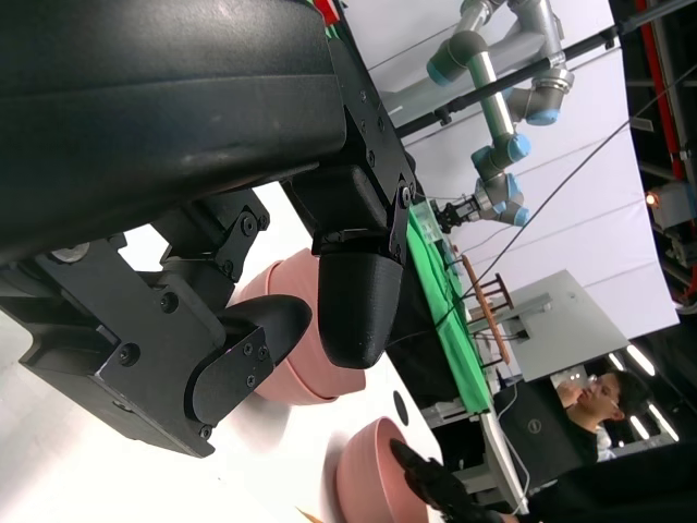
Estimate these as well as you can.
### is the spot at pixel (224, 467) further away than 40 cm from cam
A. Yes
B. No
B. No

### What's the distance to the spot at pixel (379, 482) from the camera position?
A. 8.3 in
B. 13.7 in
B. 13.7 in

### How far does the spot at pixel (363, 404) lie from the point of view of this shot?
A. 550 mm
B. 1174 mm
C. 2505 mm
A. 550 mm

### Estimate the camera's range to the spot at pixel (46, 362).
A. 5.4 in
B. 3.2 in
B. 3.2 in

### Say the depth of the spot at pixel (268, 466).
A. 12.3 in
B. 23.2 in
A. 12.3 in

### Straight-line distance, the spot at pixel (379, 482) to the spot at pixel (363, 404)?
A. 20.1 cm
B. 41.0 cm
A. 20.1 cm

